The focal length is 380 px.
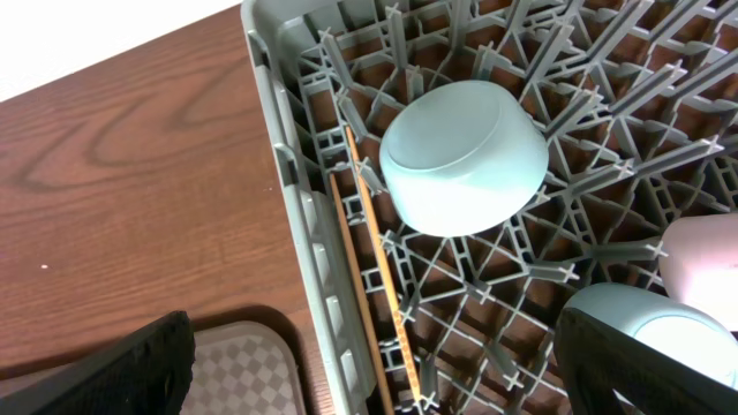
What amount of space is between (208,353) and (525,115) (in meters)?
0.34

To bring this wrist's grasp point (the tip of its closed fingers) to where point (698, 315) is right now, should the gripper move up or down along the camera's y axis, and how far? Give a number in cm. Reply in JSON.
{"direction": "down", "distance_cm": 2.1}

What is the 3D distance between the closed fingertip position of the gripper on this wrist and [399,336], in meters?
0.23

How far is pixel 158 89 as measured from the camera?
0.41m

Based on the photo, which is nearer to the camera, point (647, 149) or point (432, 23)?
point (647, 149)

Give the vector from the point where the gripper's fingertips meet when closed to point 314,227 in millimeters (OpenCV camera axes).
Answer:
(-37, -19, 180)

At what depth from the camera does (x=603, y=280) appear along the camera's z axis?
296 mm

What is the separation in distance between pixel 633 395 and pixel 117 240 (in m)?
0.45

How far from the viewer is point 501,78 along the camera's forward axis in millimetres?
336

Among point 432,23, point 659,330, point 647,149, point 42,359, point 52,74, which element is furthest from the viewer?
point 52,74

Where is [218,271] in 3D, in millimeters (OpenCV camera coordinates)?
(-144, 64, 367)

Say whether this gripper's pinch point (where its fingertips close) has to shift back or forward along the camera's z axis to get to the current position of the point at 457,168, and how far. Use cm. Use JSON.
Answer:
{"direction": "forward", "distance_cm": 13.2}

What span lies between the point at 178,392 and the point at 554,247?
0.30 m

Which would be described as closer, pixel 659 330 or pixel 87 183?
pixel 659 330

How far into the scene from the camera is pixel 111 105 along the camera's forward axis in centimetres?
41.3

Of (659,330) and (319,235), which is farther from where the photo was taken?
(319,235)

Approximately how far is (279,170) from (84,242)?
281mm

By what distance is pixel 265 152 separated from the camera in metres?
0.38

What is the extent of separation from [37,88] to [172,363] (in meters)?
0.52

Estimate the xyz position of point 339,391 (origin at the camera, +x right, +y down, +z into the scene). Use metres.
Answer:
(-0.016, 0.116, 0.234)

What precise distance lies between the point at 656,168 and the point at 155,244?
46.0 centimetres

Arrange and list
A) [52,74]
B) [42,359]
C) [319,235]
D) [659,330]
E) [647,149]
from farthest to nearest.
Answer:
[52,74] → [42,359] → [647,149] → [319,235] → [659,330]

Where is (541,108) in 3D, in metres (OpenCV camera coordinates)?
(0.152, -0.084, 0.321)

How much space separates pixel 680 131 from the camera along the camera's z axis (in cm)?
29.6

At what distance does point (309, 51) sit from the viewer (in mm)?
364

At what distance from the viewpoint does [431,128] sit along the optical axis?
0.25m

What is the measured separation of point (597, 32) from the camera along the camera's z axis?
325 mm
